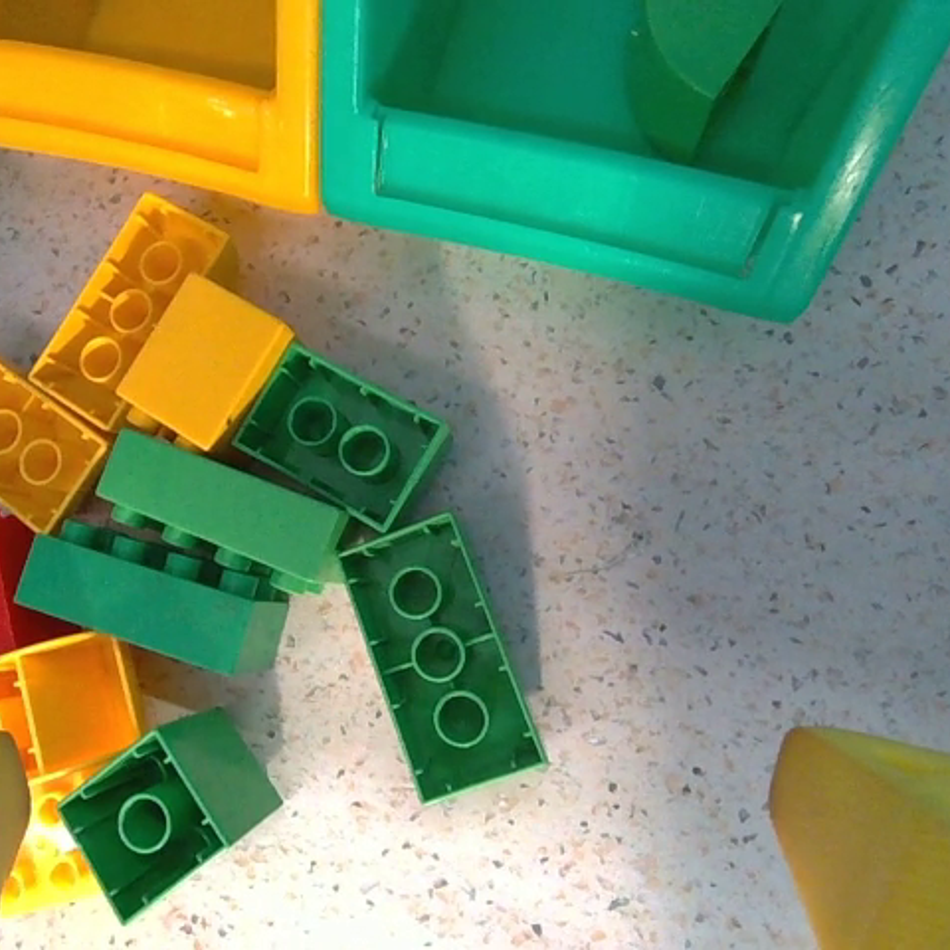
If a plan requires the small green brick located at column 204, row 614 to be left of the gripper in the camera view, is that requirement met? yes
To tow the yellow bin located at column 187, row 90 toward the nearer side edge of the picture, do you pull it left? yes
After turning this image 90 degrees to the left, is the yellow brick located at column 165, row 246 in the top or bottom half? bottom
Compared with panning right, does panning the camera left carry more or less chance of the yellow brick located at column 165, row 246 blocking the middle of the view? more
